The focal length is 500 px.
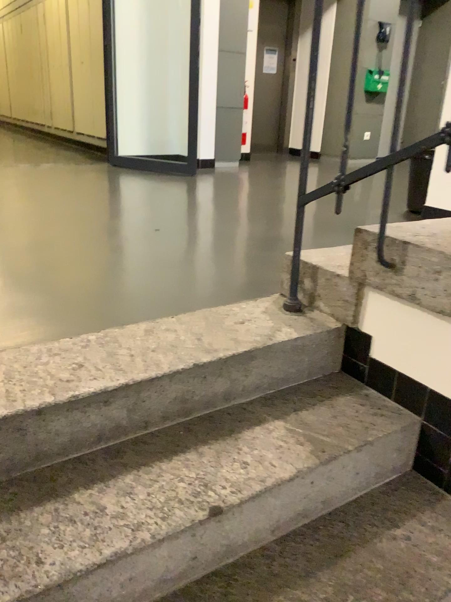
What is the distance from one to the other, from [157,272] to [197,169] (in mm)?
2994

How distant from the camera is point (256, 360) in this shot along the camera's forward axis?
1.37 m

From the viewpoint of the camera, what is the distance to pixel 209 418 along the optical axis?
4.27ft

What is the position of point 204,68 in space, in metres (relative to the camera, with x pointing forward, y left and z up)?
(4.49, 0.18, 2.03)

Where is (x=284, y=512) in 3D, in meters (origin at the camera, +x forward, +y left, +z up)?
(1.14, -0.14, -0.50)

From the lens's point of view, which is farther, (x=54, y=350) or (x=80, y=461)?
(x=54, y=350)

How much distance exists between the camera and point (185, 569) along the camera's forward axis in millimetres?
1017

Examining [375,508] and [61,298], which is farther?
[61,298]

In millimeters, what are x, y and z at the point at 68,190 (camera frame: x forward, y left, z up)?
(3469, 1088, 722)

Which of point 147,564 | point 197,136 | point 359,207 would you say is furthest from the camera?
point 197,136

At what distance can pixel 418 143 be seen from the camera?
3.62 ft

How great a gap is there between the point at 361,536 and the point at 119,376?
67 cm

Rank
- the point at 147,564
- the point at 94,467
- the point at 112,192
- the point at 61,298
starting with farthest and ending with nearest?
the point at 112,192 → the point at 61,298 → the point at 94,467 → the point at 147,564

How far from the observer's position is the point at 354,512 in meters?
1.23

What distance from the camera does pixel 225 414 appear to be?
1.32m

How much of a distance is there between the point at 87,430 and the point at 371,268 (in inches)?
33.7

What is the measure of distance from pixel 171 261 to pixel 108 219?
0.83 meters

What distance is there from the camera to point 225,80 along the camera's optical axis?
15.8ft

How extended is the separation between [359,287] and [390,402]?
1.09ft

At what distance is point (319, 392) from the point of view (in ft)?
4.76

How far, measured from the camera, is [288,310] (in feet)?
5.21

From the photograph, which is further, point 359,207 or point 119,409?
point 359,207

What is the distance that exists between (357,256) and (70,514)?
0.98 m
